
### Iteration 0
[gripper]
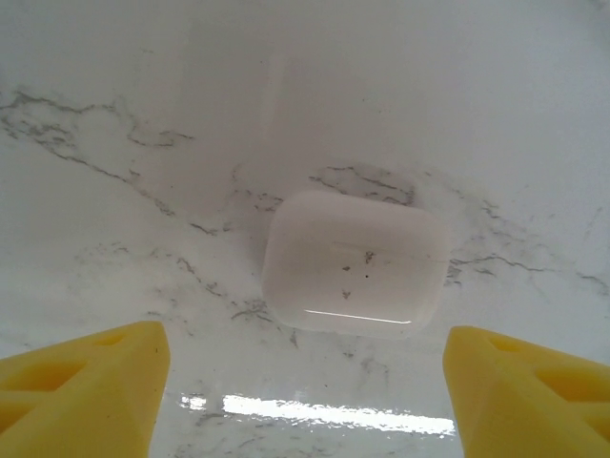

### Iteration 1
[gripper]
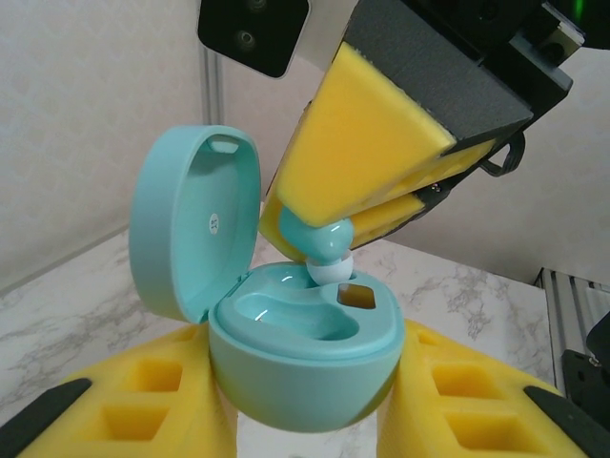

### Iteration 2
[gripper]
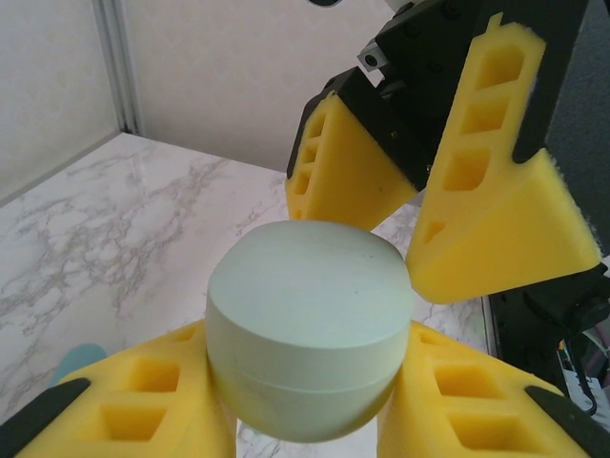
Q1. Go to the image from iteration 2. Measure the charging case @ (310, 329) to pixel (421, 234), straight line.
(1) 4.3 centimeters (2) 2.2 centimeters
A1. 1

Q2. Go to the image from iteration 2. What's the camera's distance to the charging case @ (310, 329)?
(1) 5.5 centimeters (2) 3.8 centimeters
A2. 1

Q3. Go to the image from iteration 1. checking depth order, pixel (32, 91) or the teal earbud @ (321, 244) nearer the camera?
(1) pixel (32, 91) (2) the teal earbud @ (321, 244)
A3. 2

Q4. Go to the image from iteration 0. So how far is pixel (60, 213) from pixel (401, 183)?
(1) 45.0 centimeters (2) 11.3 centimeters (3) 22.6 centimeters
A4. 2

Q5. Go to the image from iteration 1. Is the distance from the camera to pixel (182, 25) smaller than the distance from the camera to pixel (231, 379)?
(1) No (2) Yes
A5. 1

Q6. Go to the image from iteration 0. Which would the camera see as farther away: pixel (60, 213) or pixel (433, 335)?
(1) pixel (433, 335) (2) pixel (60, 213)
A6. 1

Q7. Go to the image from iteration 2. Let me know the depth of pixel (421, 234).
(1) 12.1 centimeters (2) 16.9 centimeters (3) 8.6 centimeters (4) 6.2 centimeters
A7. 3

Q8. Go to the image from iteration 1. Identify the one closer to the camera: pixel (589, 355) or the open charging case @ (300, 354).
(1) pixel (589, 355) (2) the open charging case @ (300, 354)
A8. 2

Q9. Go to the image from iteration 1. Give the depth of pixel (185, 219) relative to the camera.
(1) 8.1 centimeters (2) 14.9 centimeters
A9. 1

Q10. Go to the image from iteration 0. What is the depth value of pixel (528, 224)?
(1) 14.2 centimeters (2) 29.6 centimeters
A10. 1

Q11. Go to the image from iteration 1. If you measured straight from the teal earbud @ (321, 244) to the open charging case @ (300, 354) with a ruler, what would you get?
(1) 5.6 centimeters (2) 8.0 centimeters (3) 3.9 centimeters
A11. 3

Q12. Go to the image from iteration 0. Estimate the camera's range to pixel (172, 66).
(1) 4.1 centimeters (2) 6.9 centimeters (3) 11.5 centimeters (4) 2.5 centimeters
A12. 3

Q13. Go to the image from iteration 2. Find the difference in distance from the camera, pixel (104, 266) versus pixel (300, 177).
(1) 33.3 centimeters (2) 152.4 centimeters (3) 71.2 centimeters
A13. 1

